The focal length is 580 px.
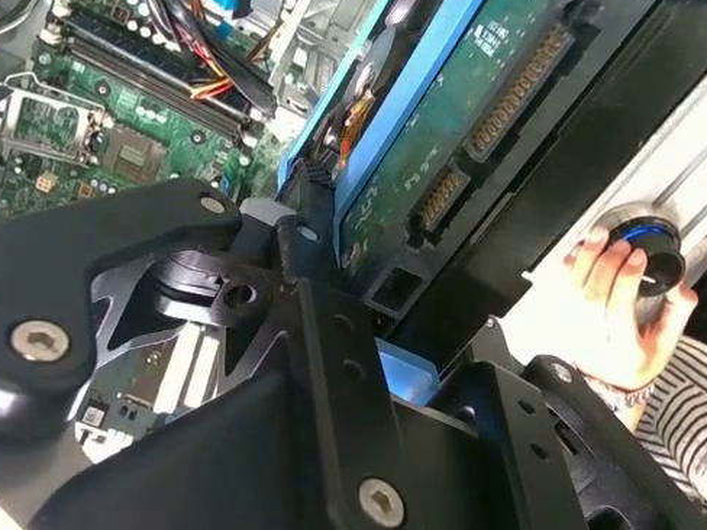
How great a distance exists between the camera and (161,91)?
400 mm

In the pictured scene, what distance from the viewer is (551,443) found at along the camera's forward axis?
8.9cm

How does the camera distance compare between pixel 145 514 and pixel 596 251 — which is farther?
pixel 596 251

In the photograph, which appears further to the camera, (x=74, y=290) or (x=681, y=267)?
(x=681, y=267)

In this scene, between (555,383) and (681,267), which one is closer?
(555,383)

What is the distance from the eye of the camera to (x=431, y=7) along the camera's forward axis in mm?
143

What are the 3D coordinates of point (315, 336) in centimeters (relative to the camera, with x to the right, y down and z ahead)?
(-0.6, 1.0, 8.4)

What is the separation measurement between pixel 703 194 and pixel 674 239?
49 millimetres

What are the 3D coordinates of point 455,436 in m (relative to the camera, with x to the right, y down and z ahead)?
(0.016, 0.027, 0.091)

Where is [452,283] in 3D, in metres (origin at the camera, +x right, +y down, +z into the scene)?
(0.019, 0.003, 0.110)

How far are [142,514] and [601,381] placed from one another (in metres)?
0.539

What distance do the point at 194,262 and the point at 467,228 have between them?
1.94 inches

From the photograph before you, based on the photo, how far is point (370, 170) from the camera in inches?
5.19

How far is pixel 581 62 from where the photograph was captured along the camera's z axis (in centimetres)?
8.9

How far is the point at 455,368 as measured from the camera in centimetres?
11.5

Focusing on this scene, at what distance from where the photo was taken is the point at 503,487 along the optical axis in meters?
0.079

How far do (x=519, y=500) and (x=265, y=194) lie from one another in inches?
15.61

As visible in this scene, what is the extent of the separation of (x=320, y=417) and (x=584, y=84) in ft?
0.211

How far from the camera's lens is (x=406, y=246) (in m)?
0.107

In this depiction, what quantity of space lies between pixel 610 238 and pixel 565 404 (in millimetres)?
400

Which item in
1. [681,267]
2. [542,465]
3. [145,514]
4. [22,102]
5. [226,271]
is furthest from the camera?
[681,267]

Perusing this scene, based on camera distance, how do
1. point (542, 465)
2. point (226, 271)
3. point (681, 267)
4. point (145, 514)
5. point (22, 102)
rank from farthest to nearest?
point (681, 267) → point (22, 102) → point (226, 271) → point (542, 465) → point (145, 514)

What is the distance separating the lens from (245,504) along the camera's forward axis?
0.206 feet
